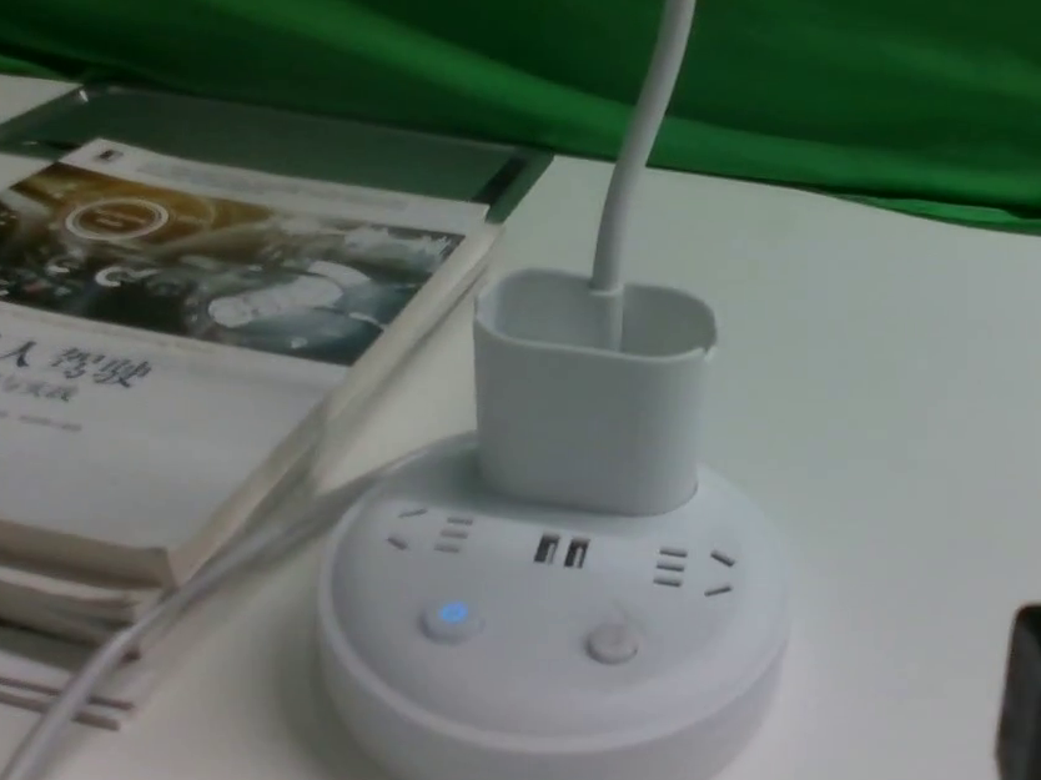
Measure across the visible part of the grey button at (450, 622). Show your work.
Real size ≈ 1.5 cm
Endpoints: (422, 622), (483, 622)
Apparent size = 483 - 422 = 61 px
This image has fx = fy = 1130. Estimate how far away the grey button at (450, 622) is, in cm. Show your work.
Distance from the camera = focal length · real size / apparent size = 1130 · 1.5 / 61 = 27.8 cm
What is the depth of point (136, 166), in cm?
50.2
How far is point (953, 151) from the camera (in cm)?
64.0
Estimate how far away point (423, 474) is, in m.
0.34
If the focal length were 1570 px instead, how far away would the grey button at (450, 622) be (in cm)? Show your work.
Distance from the camera = focal length · real size / apparent size = 1570 · 1.5 / 61 = 38.6 cm
